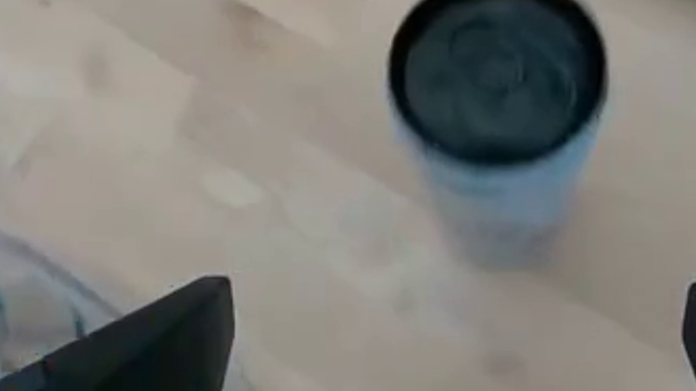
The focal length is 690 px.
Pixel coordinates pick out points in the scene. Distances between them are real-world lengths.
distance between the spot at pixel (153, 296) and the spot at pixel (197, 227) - 0.039 metres
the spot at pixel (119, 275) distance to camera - 0.346 metres
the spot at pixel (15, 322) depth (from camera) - 0.353 metres
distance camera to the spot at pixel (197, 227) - 0.343 metres
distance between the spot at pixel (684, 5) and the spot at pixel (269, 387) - 0.264 metres
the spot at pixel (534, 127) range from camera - 0.160 metres
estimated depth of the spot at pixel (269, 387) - 0.315 metres
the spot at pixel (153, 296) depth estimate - 0.339 metres
